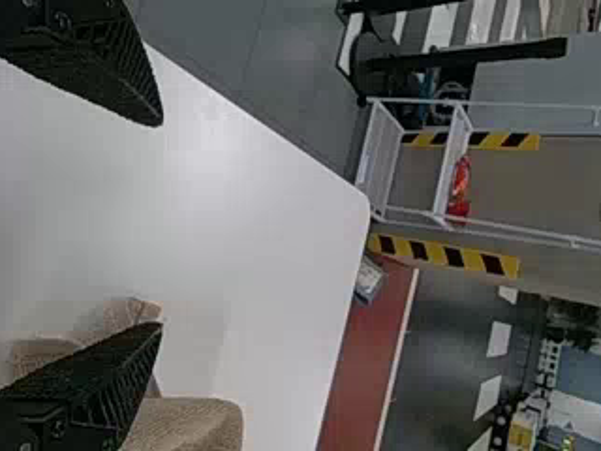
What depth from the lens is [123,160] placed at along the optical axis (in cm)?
28.5

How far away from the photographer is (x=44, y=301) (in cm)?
25.8

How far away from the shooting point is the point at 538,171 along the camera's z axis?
190.1cm

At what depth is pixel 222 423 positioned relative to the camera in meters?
0.278

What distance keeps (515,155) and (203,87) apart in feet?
6.662

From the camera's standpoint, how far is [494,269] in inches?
76.01

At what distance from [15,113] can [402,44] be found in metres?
2.446

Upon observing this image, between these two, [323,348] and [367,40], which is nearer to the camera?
[323,348]

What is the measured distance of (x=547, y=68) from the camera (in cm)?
200.6

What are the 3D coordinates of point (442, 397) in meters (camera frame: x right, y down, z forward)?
(1.480, 1.792, 4.154)

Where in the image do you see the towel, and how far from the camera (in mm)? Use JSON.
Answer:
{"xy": [184, 425], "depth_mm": 249}

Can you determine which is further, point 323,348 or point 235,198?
point 323,348

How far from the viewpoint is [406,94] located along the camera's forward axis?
2.352 meters

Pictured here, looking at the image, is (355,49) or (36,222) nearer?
(36,222)

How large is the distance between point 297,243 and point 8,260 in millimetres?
270

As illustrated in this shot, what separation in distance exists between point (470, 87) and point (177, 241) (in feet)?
7.742

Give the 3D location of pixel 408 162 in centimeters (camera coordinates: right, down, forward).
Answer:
(61.6, -35.8, 228.3)

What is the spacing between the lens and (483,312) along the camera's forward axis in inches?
207.96
